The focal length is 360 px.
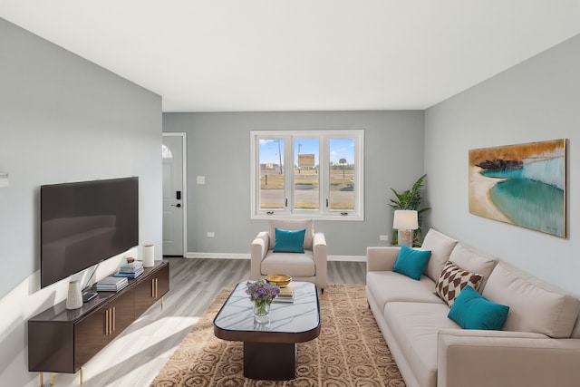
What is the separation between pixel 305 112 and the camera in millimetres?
6102

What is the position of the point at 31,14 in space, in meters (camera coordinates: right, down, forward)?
(-1.65, -1.14, 2.31)

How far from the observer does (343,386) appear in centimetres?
264

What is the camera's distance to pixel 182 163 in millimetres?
6285

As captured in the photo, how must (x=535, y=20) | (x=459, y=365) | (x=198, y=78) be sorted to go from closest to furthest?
(x=459, y=365) < (x=535, y=20) < (x=198, y=78)

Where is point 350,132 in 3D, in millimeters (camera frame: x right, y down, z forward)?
(1019, -1026, 6109)

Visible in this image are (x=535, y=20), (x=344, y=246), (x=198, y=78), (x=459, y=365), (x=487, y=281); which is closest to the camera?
(x=459, y=365)

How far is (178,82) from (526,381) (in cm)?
401

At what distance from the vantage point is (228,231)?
247 inches

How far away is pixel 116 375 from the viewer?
275 cm

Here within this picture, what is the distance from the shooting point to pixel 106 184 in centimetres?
343

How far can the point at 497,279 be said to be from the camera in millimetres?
2732

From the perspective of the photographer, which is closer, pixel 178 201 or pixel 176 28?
pixel 176 28

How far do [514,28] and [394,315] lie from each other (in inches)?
89.7

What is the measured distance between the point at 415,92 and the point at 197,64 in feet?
9.07

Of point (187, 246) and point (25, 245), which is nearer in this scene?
point (25, 245)

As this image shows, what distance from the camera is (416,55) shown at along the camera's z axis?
10.2ft

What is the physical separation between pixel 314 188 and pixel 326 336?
320 cm

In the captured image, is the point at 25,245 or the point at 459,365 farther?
the point at 25,245

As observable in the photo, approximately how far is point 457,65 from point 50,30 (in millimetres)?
3397

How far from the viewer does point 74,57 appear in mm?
3100

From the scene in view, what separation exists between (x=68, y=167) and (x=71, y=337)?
4.46ft

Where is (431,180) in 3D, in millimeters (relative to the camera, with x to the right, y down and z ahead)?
(2236, -200, 5699)
